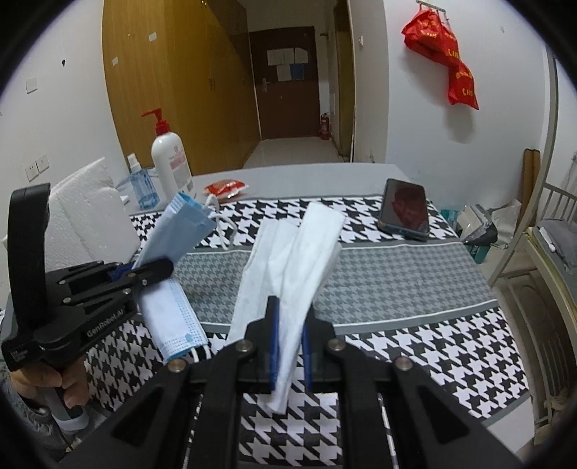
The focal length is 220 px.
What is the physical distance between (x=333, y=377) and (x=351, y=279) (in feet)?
0.567

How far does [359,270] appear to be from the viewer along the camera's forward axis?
239 millimetres

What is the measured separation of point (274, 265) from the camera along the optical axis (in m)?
0.134

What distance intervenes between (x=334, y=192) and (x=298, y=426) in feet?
1.132

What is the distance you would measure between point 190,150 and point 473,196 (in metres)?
2.120

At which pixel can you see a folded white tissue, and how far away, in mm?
(292, 267), 123 mm

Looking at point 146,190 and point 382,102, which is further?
point 382,102

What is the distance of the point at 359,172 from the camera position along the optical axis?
0.436m

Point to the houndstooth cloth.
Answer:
(397, 274)

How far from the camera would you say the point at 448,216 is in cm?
127.7

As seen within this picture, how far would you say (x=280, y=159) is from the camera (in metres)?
2.701

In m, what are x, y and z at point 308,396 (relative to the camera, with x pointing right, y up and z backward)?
(0.015, -0.118, -0.143)

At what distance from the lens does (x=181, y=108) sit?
1.153 m

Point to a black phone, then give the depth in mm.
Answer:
(406, 207), 304 mm

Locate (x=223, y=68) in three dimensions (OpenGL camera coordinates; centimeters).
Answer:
(-68.6, 185.2, -167.5)

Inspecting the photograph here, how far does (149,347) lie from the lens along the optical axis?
0.583ft

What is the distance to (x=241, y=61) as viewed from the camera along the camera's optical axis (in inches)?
85.49

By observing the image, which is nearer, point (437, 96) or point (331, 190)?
point (331, 190)

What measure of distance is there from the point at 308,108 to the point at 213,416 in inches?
153.68

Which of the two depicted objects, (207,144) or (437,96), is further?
(207,144)
